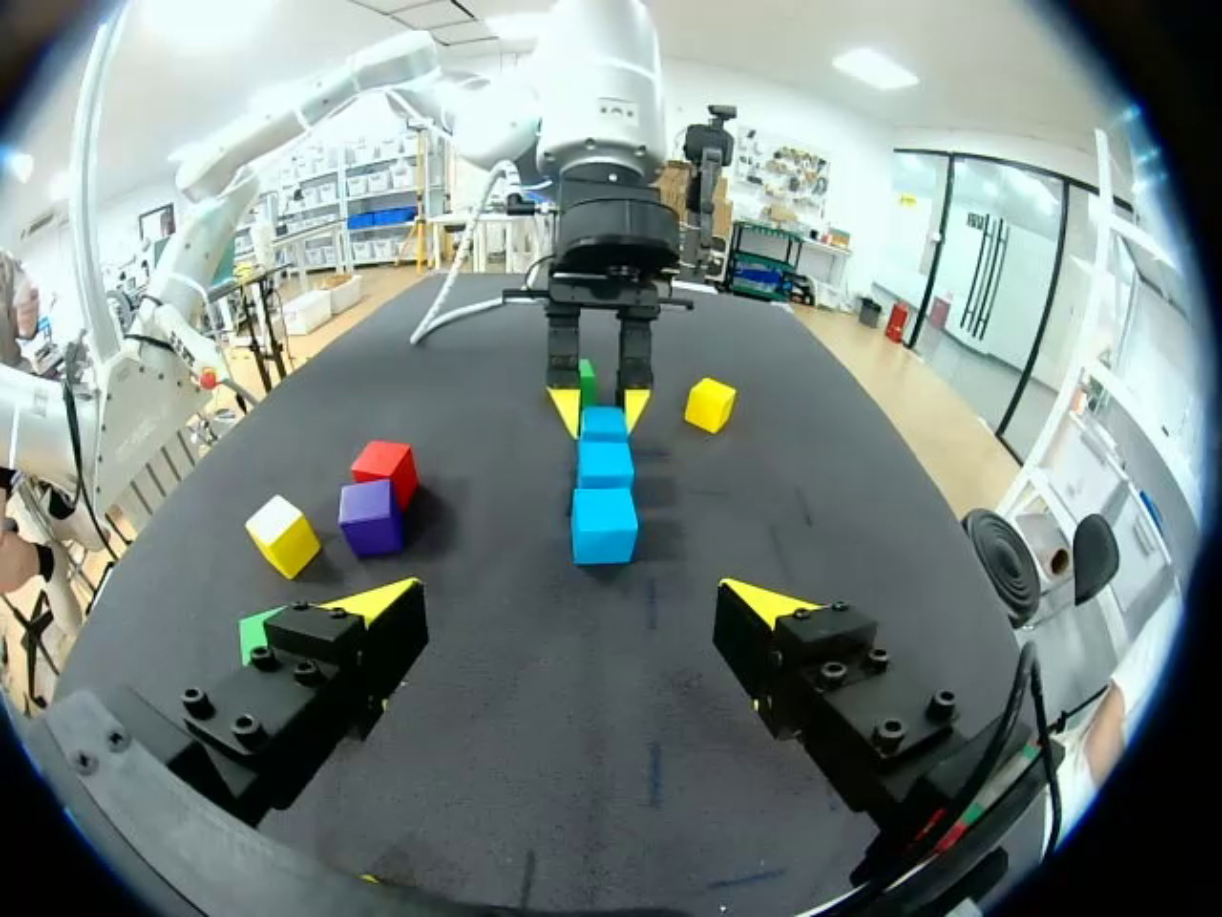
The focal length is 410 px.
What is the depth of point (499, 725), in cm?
13.7
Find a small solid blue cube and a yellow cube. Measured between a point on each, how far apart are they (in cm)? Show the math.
Small solid blue cube: pixel (604, 514), depth ≈ 20.2 cm
Yellow cube: pixel (281, 533), depth ≈ 16.4 cm
Gap in the image plane ≈ 16.9 cm
Depth gap = 20.2 - 16.4 = 3.8 cm
Total distance = sqrt(gap in the image plane^2 + depth gap^2) = sqrt(16.9^2 + 3.8^2) = 17.3 cm
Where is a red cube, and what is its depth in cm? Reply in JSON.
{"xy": [384, 459], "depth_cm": 22.0}
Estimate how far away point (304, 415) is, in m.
0.301
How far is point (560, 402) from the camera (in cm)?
27.5
